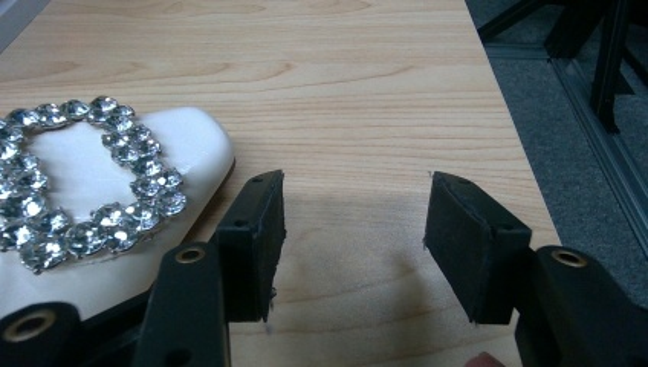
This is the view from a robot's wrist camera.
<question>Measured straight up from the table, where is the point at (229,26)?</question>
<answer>0 millimetres</answer>
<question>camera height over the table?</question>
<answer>114 millimetres</answer>
